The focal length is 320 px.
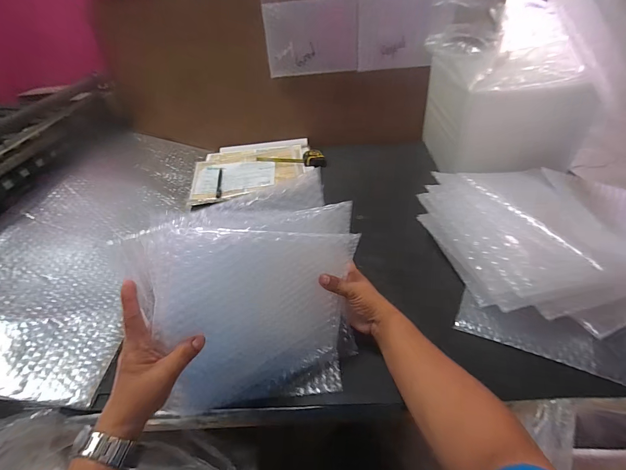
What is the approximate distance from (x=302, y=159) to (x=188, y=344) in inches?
27.59

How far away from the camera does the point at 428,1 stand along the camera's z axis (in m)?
0.813

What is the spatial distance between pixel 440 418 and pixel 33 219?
806mm

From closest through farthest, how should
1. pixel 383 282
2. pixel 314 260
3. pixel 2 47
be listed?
1. pixel 314 260
2. pixel 383 282
3. pixel 2 47

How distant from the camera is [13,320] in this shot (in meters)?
0.500

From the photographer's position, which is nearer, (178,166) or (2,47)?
(178,166)

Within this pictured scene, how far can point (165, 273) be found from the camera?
0.323 m

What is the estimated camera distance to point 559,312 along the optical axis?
0.459 m

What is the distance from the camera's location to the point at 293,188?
0.404m

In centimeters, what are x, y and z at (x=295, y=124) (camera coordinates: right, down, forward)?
(-5.5, -34.8, 102.0)

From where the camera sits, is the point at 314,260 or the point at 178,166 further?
the point at 178,166

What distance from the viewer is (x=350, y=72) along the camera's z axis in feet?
3.045

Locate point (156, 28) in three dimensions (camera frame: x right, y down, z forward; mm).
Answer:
(-396, -521, 820)

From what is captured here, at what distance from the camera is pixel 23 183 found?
731 millimetres

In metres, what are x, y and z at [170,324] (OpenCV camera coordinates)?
(-0.152, 0.095, 0.345)

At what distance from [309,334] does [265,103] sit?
2.543ft

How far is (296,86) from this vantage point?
0.955 meters

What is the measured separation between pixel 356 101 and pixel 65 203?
31.30 inches

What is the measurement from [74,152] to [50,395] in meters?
0.676

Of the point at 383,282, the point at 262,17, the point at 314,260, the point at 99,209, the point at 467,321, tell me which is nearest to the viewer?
the point at 314,260

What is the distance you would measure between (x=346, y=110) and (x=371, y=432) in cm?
84.1

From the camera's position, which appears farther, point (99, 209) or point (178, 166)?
point (178, 166)

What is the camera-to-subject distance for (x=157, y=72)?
88.6 centimetres
